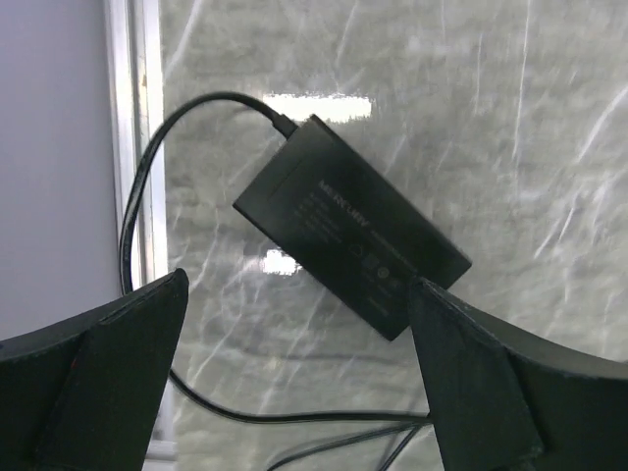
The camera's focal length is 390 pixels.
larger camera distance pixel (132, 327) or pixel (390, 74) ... Pixel (390, 74).
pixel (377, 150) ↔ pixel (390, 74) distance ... 1.6 inches.
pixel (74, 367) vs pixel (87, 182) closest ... Pixel (74, 367).
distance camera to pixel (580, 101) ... 7.8 inches.
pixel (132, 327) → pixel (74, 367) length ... 1.0 inches.
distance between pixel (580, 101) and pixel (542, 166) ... 1.4 inches.
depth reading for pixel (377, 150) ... 8.2 inches.
